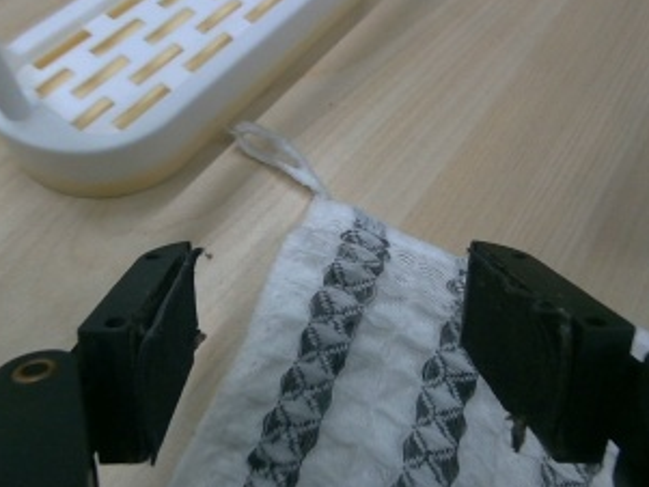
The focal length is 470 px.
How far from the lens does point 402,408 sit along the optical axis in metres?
0.12

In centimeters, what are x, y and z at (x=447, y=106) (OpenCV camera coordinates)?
(4.5, -5.1, 17.7)

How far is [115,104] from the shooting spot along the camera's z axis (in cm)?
14.0

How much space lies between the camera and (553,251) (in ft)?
0.52

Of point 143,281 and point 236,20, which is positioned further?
point 236,20

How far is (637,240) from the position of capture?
0.540ft

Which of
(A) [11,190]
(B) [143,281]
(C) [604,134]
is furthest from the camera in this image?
(C) [604,134]

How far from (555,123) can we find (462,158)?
0.143 ft

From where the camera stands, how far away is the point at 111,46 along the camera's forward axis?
150mm

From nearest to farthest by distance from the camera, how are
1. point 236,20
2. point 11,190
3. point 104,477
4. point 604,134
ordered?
1. point 104,477
2. point 11,190
3. point 236,20
4. point 604,134

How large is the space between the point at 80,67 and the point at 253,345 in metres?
0.10

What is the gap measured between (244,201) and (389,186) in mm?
48

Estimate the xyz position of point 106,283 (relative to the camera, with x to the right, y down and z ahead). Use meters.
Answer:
(-0.062, 0.011, 0.130)

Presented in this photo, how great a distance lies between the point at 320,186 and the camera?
6.03 inches

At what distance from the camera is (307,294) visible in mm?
135

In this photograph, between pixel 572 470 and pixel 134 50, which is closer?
pixel 572 470

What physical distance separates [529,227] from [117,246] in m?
0.13

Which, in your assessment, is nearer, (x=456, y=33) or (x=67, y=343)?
(x=67, y=343)

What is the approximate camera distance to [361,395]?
0.402 ft

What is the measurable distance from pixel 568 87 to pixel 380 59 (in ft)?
0.25

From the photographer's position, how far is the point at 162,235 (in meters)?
0.14

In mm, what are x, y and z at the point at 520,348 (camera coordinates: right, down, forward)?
(32, 17, 80)

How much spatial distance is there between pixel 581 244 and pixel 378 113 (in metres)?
0.08
